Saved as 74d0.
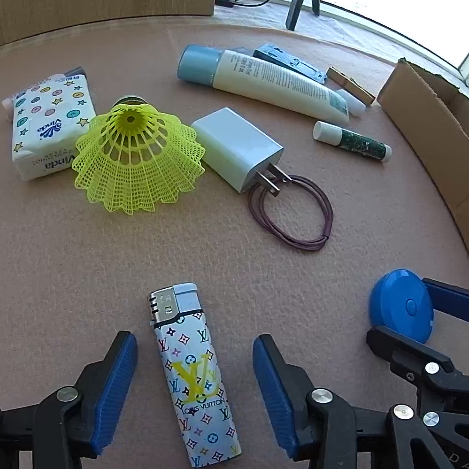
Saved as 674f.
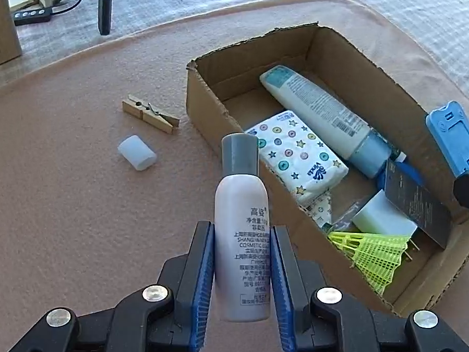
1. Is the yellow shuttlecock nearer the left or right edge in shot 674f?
Right
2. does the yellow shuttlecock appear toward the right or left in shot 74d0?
Left
